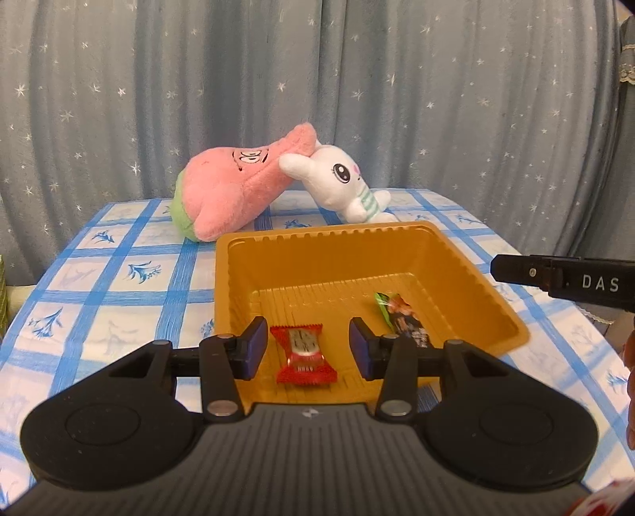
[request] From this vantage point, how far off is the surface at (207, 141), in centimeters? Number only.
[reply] 60.1
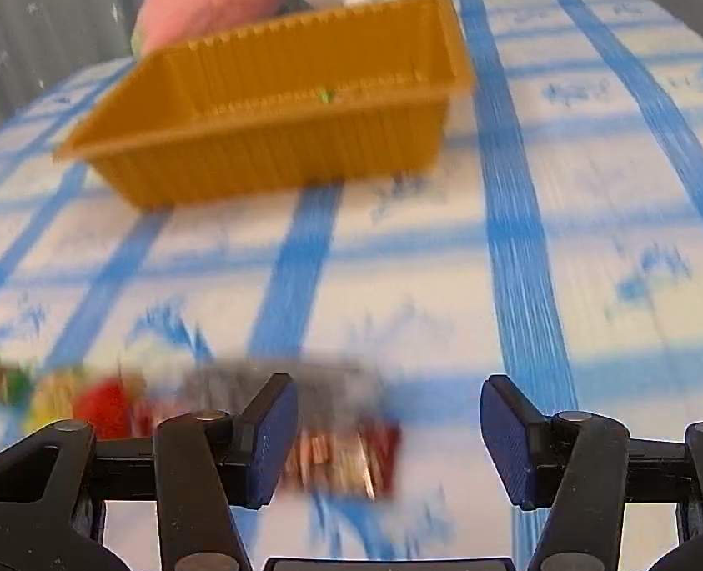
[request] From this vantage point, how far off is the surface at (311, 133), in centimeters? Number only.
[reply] 34.9
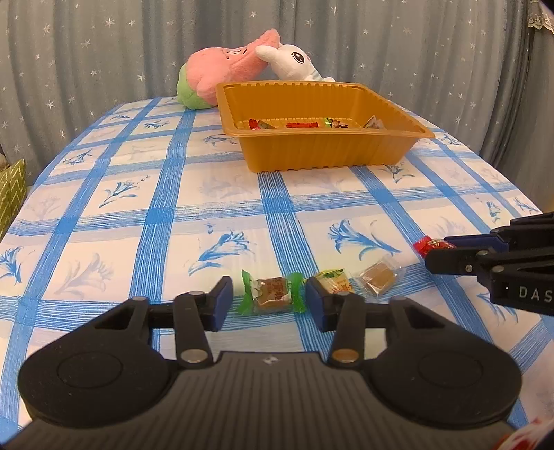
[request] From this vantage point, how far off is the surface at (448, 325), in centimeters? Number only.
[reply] 6.3
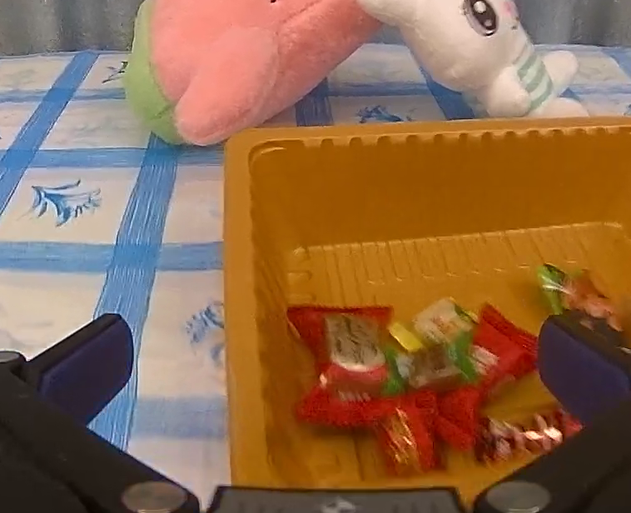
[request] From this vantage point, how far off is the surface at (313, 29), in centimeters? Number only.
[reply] 39.4
